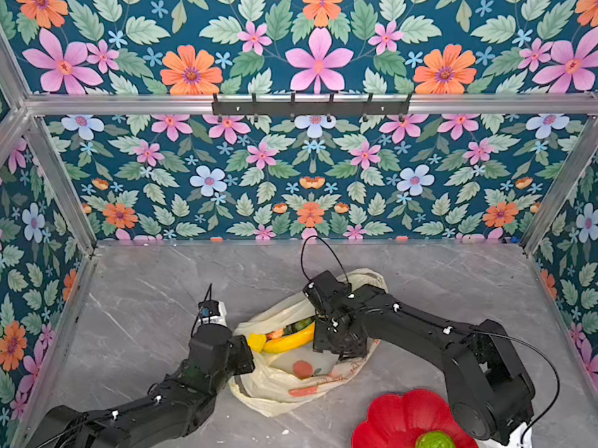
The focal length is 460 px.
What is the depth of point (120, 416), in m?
0.529
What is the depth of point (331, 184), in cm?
113.8
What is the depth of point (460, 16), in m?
0.836
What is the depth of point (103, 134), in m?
1.018
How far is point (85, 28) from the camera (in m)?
0.848
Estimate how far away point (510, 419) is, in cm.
57.6
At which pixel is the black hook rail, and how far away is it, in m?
(371, 106), 0.936 m
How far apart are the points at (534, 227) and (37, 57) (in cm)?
120.8
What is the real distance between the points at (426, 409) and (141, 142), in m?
0.832
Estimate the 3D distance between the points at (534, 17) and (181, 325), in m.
0.931
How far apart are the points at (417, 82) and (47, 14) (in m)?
0.705
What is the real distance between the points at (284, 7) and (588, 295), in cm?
88.9
